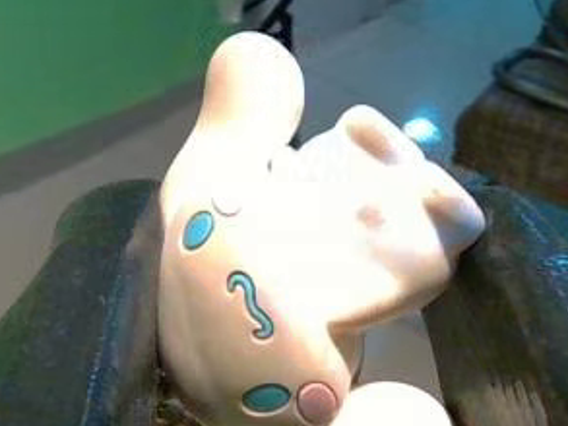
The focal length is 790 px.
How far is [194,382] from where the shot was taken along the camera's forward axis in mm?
80

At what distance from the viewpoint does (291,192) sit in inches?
3.43

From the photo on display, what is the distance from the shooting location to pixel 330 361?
8.1cm

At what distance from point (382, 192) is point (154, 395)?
0.03 metres

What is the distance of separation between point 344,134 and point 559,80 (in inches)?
47.35

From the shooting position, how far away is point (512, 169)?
117.8cm

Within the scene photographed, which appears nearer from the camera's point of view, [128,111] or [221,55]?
[221,55]

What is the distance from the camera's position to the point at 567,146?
1124 mm

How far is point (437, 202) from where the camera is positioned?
0.09 m

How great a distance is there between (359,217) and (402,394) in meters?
0.02

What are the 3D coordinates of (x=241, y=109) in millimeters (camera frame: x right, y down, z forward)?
(-5, -12, 92)

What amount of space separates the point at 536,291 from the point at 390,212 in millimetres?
19

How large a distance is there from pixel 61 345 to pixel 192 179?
0.03 m

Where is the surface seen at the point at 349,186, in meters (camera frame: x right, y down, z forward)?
(0.007, -0.003, 0.089)

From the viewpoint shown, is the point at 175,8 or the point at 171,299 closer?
the point at 171,299

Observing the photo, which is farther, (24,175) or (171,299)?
(24,175)

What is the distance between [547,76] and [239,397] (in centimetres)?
122.9

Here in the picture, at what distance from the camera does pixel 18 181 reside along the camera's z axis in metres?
0.70

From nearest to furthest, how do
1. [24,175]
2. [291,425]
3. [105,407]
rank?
1. [105,407]
2. [291,425]
3. [24,175]

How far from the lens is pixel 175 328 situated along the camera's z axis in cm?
8.1

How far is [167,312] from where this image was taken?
0.08 meters

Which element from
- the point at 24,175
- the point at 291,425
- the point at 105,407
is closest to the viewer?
the point at 105,407

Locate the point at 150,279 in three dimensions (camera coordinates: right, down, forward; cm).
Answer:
(-1.3, 0.6, 7.6)
